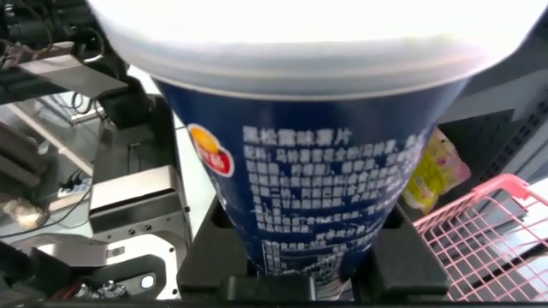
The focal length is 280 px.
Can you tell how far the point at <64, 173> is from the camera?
64.0 in
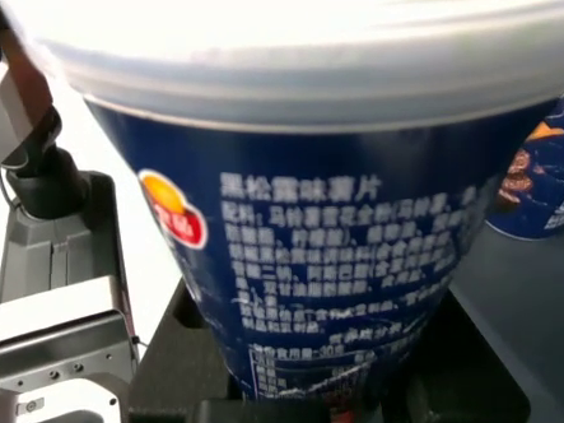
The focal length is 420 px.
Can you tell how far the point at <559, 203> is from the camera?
10.7 in
